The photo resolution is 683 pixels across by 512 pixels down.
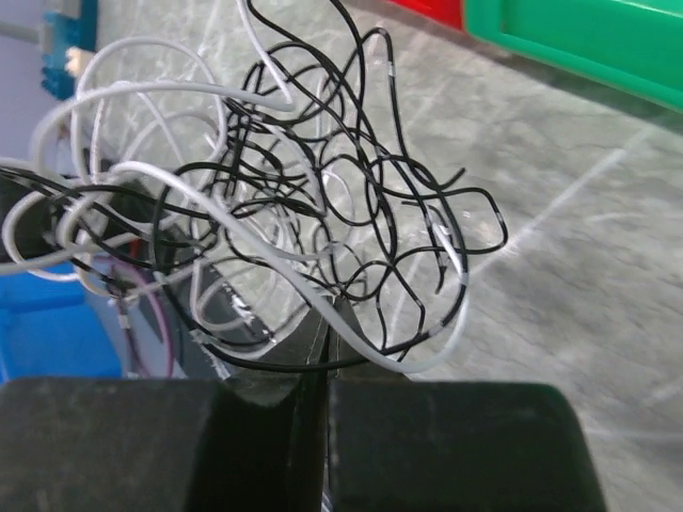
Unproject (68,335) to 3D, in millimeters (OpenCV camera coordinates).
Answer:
(-355, 103, 523)

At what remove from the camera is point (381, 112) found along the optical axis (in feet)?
0.735

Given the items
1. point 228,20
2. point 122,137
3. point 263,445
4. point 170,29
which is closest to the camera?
point 263,445

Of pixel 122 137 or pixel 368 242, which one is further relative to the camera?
pixel 122 137

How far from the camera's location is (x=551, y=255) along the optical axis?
17.1 cm

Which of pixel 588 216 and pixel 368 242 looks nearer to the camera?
pixel 588 216

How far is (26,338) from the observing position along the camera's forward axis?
0.495 meters

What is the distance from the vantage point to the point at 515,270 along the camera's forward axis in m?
0.181

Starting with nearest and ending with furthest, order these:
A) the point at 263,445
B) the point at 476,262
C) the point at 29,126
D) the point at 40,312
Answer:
1. the point at 263,445
2. the point at 476,262
3. the point at 40,312
4. the point at 29,126

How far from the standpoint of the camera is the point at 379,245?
0.761ft

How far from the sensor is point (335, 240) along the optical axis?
0.254 meters

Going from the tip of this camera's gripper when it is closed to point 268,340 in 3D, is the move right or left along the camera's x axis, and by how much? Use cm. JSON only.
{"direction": "left", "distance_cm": 5.5}

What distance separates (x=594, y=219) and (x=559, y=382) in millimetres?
68

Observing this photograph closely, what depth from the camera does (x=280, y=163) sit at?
27.6cm

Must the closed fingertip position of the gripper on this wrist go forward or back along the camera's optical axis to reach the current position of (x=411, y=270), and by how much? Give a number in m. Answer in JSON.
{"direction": "forward", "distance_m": 0.069}

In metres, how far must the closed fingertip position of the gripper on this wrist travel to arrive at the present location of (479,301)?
0.079

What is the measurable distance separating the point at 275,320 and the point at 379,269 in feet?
0.345

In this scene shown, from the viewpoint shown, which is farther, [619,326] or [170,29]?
[170,29]

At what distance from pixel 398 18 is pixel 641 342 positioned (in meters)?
0.183

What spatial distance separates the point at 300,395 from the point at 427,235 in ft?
0.504

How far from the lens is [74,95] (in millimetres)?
517

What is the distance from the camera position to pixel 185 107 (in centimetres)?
37.0

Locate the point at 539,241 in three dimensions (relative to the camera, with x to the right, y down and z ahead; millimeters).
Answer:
(79, -5, 174)

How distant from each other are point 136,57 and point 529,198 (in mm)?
434

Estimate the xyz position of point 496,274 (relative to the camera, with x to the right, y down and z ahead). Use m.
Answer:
(0.065, 0.009, 0.187)

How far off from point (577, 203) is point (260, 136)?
21.1 centimetres

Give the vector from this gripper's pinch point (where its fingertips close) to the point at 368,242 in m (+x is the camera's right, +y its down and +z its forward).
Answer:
(0.016, -0.025, 0.088)
